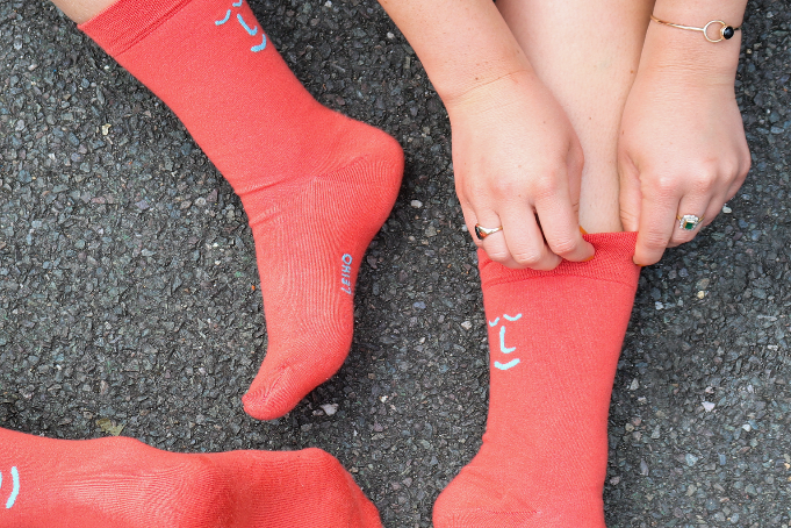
The gold bracelet appears at a camera distance of 82.1 centimetres.
The depth of point (422, 234) is 95.3 centimetres.
Straight-line distance, the coral red sock seen at (559, 489) to the gold bracelet seen at (705, 29): 31.2 centimetres.
The coral red sock seen at (559, 489) lies at roughly 87.3 centimetres from the camera.
From where the picture was taken, point (616, 201) is about 85.3 centimetres away.
Point (401, 130) has a depth from the camera of 95.5 centimetres.
